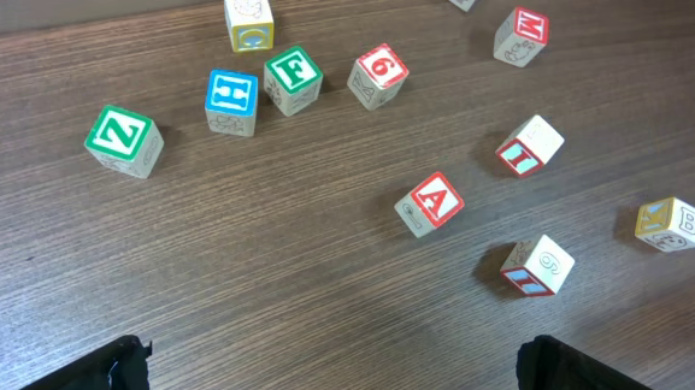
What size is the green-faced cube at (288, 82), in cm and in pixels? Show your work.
Physical span ≈ 3.9 cm
Opposite edges: (270, 97), (314, 63)
Span in the image = √((314 - 270)² + (97 - 63)²) = 56 px
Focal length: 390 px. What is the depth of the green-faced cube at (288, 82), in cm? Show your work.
Depth = focal length · physical span / span in the image = 390 · 3.9 / 56 = 27.2 cm
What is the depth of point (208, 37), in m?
0.295
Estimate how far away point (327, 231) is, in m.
0.271
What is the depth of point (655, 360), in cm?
29.3
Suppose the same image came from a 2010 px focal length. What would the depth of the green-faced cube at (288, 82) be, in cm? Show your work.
Depth = focal length · physical span / span in the image = 2010 · 3.9 / 56 = 140.0 cm
